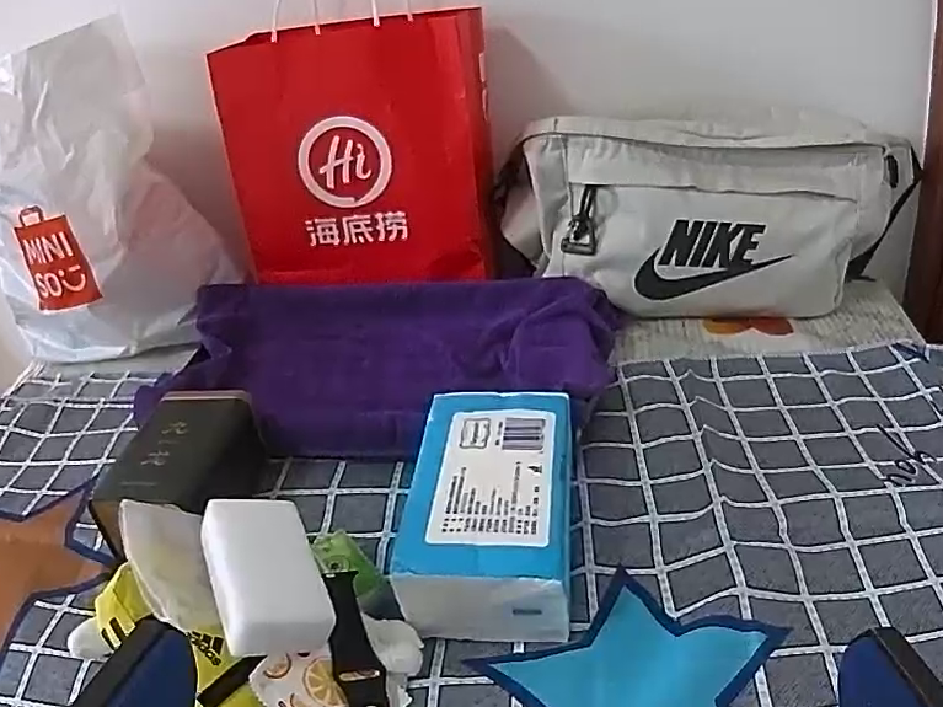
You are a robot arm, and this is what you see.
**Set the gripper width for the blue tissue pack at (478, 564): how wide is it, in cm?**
9.2 cm.

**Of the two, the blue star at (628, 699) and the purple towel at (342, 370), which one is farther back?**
The purple towel.

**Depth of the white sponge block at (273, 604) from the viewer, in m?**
0.334 m.

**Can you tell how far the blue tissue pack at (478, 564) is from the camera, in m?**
0.375 m.

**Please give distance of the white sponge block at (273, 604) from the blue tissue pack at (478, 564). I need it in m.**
0.104 m.

